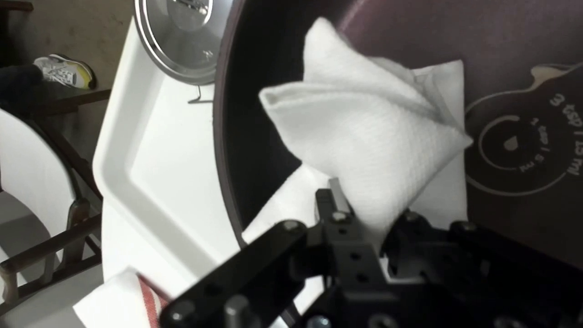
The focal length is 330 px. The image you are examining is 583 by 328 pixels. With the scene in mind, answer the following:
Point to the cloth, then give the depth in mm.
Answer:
(378, 132), 134 mm

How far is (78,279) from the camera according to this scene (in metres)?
1.419

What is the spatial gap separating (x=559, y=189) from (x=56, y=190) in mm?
1293

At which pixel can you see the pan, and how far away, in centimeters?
(524, 27), 16.3 centimeters

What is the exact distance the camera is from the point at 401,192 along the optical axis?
130 millimetres

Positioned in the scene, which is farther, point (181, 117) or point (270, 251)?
point (181, 117)

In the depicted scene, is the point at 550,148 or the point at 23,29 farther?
the point at 23,29

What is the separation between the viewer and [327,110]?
14.2 centimetres

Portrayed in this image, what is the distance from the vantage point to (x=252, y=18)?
0.180 m

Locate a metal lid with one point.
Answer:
(184, 41)

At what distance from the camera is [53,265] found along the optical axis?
107.2cm

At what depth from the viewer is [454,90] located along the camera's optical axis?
16.5cm

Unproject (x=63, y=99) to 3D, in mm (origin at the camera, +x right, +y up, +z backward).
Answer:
(-951, 268, -1404)

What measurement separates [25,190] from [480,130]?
152.3cm

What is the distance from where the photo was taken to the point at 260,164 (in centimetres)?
22.5

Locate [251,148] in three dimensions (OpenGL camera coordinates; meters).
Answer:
(-0.026, 0.010, -0.219)

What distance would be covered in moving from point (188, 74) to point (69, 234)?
1.031m

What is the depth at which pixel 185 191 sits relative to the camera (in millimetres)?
312

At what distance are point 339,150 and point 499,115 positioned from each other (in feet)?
0.310

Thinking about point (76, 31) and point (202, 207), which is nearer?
point (202, 207)
